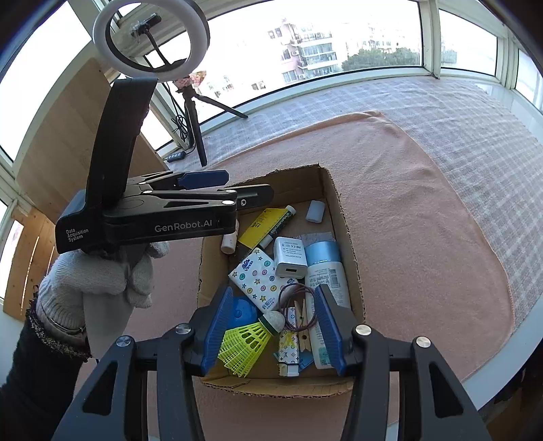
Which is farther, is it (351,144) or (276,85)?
(276,85)

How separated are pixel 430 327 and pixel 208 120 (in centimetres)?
69.6

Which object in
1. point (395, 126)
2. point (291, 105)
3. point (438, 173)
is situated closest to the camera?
point (438, 173)

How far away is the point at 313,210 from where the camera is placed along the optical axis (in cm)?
28.4

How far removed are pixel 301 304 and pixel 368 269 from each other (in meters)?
0.095

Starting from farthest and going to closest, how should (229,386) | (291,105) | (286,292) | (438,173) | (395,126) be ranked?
(291,105), (395,126), (438,173), (286,292), (229,386)

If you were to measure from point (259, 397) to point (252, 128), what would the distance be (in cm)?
54.6

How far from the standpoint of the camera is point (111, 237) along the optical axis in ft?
0.290

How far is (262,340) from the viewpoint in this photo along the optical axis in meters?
0.199

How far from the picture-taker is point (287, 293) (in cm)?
23.2

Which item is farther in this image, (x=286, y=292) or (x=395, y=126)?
(x=395, y=126)

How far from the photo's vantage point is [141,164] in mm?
446

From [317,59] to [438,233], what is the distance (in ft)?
1.842

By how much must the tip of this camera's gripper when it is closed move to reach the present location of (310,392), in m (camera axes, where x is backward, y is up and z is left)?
(-0.021, -0.106, -0.033)

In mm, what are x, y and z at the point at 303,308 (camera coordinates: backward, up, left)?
(-220, -79, -34)

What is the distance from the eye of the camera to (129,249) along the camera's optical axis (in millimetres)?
128

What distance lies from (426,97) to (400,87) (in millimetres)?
88

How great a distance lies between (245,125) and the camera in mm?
492

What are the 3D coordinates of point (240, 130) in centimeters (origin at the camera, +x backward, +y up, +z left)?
(-48.5, 27.0, 8.1)

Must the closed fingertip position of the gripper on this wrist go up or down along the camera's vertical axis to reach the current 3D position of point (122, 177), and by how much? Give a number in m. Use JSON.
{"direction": "up", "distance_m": 0.071}

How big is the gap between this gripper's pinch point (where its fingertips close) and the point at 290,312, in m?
0.109

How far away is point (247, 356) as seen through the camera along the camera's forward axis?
185 millimetres

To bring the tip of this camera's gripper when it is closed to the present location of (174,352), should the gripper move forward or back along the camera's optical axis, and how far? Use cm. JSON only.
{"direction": "back", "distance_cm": 6.7}

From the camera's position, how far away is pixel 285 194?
12.01 inches

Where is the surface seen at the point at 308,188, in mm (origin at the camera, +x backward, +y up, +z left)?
(-295, 70, -52)

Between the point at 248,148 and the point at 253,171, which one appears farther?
the point at 248,148

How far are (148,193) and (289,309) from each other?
0.185m
